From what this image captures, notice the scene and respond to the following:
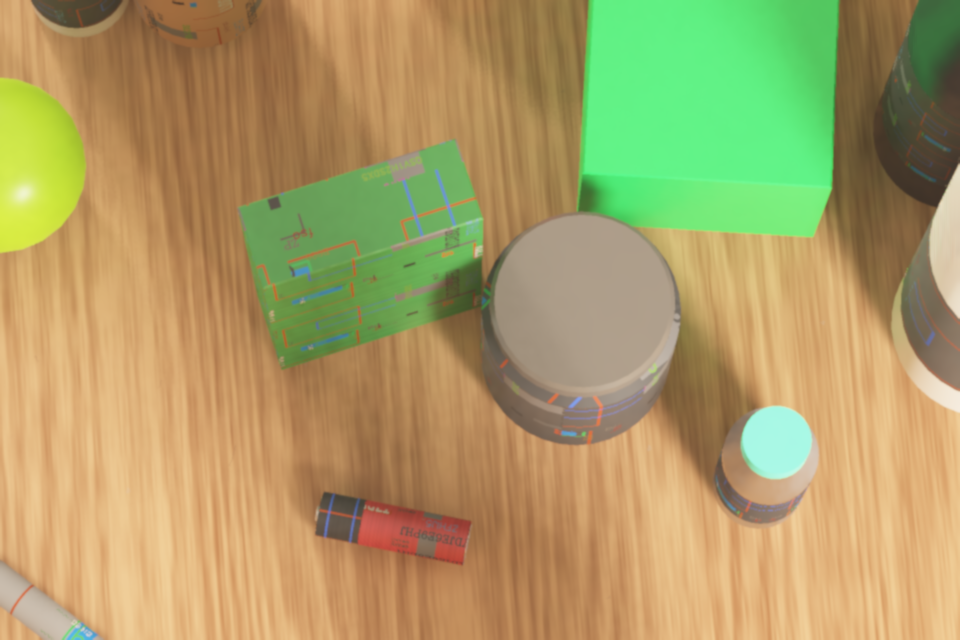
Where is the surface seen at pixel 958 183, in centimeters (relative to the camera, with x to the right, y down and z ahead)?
(19.7, -5.6, 164.1)

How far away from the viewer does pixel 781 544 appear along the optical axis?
6.060ft

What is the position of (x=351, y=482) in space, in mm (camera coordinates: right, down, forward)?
(-60, 76, 1852)

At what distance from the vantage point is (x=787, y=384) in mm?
1863

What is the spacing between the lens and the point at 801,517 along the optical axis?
1.850 metres

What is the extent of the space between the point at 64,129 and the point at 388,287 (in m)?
0.178

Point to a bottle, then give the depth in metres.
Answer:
[765, 467], 1.740 metres

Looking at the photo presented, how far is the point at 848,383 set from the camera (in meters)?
1.863

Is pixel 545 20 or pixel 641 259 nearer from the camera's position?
pixel 641 259

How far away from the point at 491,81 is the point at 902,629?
1.062ft

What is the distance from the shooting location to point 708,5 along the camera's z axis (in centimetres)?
180.2

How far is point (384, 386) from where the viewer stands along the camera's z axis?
1.862m

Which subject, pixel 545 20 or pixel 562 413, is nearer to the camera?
pixel 562 413

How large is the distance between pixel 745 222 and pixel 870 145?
78 mm

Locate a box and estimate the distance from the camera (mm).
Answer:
(366, 253), 1695 mm

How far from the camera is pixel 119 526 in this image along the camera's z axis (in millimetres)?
1847

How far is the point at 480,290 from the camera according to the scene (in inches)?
72.25

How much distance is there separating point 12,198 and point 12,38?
0.385ft
